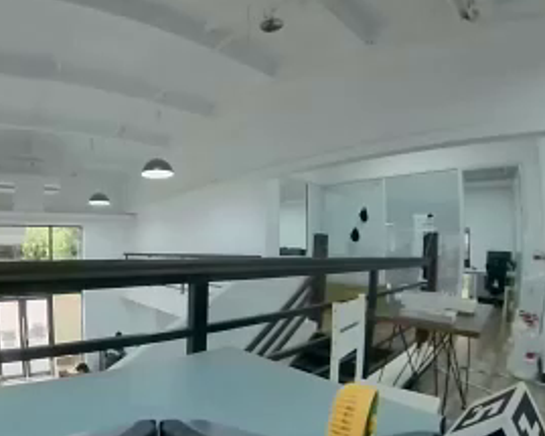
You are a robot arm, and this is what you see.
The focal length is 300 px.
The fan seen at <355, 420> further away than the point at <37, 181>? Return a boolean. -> false
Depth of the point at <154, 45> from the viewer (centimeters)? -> 358.4 centimeters
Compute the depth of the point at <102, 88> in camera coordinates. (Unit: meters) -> 3.865 meters
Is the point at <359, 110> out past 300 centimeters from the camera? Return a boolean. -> true
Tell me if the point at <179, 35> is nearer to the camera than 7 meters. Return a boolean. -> true
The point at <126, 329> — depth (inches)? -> 234.6 inches
